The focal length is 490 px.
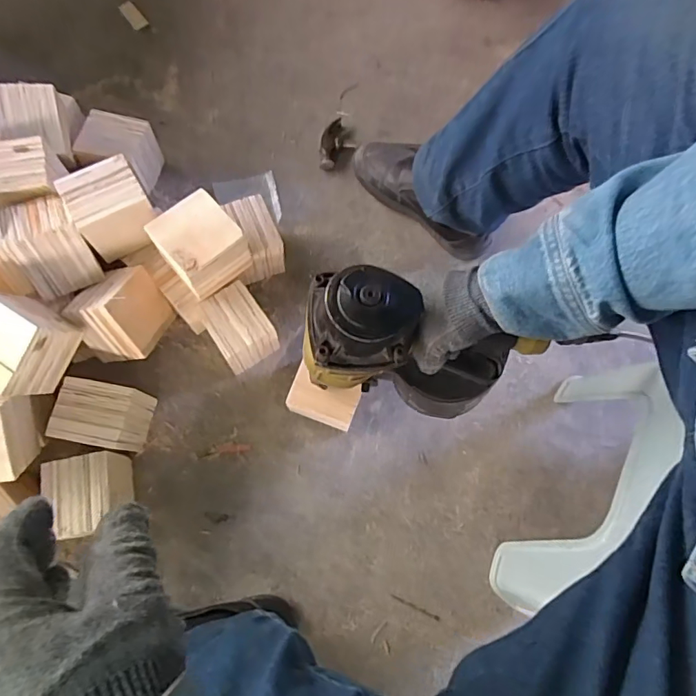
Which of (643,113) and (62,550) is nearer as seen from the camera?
(643,113)

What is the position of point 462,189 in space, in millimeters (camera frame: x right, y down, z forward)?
(161, -223, 683)

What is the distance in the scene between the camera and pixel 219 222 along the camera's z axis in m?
0.63

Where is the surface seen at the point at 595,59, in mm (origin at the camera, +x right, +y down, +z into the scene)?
(208, -242, 408)

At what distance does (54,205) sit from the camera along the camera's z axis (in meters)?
0.64

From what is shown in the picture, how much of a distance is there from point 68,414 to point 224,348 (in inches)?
8.49

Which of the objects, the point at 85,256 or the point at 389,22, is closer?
the point at 85,256

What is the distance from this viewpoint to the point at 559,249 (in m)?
0.38

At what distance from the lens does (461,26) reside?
96.5 centimetres

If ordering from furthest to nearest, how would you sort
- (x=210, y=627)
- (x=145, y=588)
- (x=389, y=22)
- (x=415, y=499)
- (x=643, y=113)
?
(x=389, y=22) > (x=415, y=499) > (x=210, y=627) > (x=643, y=113) > (x=145, y=588)

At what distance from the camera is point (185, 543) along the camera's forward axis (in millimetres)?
674

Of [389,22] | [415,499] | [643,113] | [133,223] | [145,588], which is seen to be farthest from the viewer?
[389,22]

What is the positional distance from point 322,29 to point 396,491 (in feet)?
2.77

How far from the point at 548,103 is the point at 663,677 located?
0.47 meters

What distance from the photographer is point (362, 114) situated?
0.89 meters

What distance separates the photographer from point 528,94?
1.642ft

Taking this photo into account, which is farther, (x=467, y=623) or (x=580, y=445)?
(x=580, y=445)

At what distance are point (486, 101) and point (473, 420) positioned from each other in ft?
1.43

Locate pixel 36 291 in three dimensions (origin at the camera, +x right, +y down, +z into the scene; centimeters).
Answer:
(-41.2, -7.5, 64.2)

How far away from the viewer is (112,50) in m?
0.91

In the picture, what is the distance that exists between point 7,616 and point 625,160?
492 mm

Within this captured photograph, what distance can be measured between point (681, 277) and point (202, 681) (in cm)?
52.8

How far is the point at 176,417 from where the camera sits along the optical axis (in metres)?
0.73
